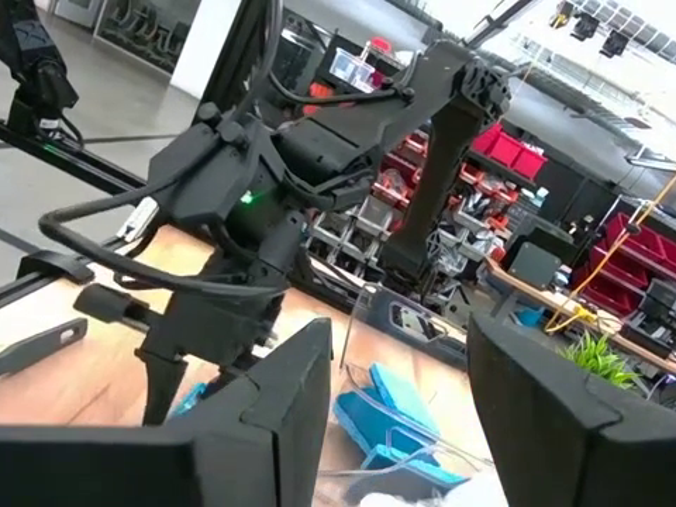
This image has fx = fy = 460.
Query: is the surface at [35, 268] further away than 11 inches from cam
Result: yes
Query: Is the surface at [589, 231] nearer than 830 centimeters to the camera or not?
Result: yes
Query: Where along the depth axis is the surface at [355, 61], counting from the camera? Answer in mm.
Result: 2505 millimeters
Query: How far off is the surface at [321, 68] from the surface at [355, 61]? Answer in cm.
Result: 19.1 centimeters
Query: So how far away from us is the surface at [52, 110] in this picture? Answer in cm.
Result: 66.3 centimeters
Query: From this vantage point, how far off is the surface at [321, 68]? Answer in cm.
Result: 251.0 centimeters
